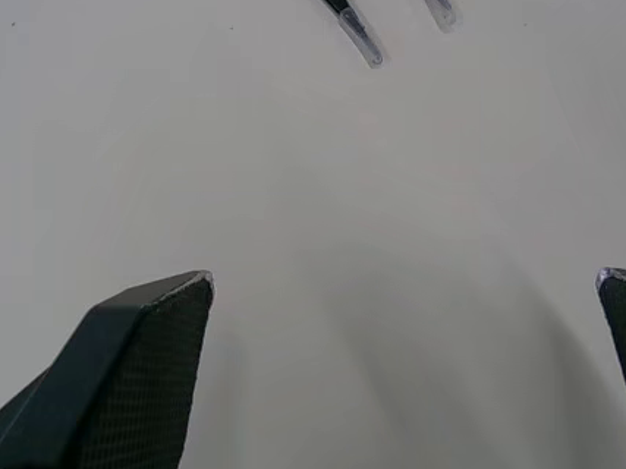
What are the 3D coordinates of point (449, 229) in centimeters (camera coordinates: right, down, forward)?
(3.3, -0.1, 13.8)

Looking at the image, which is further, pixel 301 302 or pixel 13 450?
pixel 301 302

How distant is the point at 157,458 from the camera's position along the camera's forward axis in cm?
7.7

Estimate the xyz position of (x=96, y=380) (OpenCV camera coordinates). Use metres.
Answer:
(-0.023, 0.016, 0.064)

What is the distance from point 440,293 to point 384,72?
0.068 metres

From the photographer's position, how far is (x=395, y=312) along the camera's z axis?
13.3cm

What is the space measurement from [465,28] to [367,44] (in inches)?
1.13

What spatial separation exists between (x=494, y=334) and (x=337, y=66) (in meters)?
0.090

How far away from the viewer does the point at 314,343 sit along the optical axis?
13.3cm

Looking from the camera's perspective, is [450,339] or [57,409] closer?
[57,409]

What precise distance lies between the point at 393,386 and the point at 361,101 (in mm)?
79

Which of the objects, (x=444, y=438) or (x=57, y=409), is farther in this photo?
(x=444, y=438)

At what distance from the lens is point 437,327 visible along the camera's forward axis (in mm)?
130

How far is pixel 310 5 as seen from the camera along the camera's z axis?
0.598 feet

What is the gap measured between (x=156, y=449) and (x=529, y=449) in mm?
76

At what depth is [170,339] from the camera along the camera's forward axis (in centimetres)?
8.3

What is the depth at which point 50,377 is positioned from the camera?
0.065 m

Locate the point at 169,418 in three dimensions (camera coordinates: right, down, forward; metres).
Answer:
(-0.020, 0.026, 0.082)

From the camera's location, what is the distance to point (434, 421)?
0.121 metres

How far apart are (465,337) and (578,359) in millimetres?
24

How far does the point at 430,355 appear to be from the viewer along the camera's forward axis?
0.418 ft
